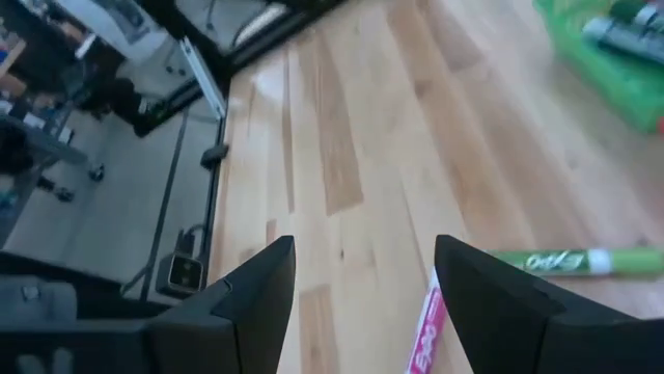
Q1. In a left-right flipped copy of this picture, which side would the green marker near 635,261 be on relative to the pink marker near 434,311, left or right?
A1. left

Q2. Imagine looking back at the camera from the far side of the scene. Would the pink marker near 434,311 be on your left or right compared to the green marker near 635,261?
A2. right

